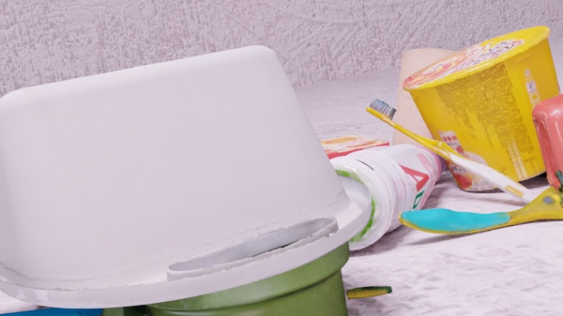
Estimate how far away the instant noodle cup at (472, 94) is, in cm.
76.6
